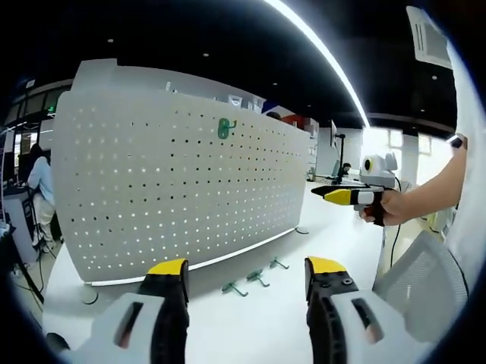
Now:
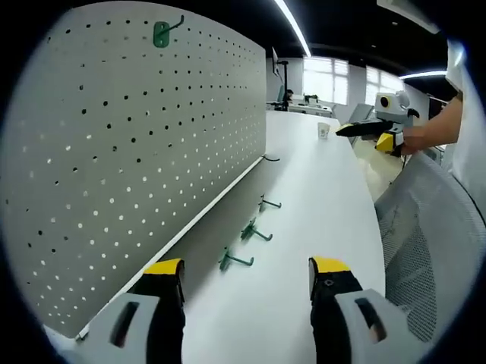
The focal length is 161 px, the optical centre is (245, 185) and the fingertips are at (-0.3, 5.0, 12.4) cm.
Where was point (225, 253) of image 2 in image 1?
[230, 282]
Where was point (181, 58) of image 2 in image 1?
[236, 146]
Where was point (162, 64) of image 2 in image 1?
[222, 149]
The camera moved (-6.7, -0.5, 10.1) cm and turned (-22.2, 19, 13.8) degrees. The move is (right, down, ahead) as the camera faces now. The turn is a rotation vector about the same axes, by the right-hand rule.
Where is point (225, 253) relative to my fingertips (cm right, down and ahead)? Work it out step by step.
Same point in image 1: (230, 282)
Lens distortion: too large to triangulate
Depth ~ 21.9 cm
Right of the camera ~ -3.0 cm
Down from the camera ~ 9.9 cm
From the fingertips = (right, down, depth) - fingertips = (-3.0, 9.9, 21.9) - (-0.3, 5.0, 12.4) = (-2.7, 4.9, 9.5) cm
Would closing now pinch that exact spot? no
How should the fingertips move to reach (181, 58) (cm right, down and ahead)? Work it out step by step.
Same point in image 1: (236, 146)
Lens distortion: too large to triangulate
Depth ~ 15.9 cm
Right of the camera ~ -8.9 cm
Down from the camera ~ -17.8 cm
From the fingertips = (right, down, depth) - fingertips = (-8.9, -17.8, 15.9) - (-0.3, 5.0, 12.4) = (-8.6, -22.8, 3.5) cm
Would closing now pinch that exact spot? no
